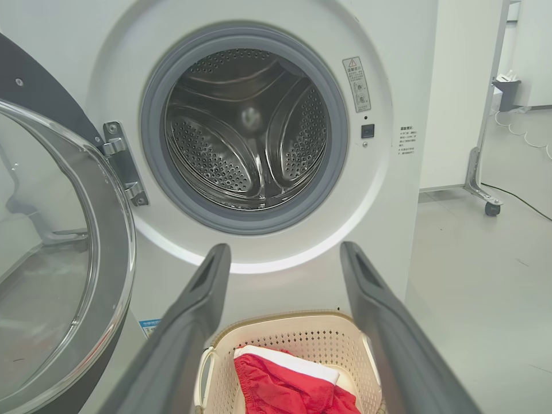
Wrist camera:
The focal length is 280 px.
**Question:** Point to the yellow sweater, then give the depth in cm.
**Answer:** not found

**Question:** What's the camera depth reading for the point at (x=433, y=186) in cm?
**Answer:** 114.0

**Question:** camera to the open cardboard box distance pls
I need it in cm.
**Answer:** not in frame

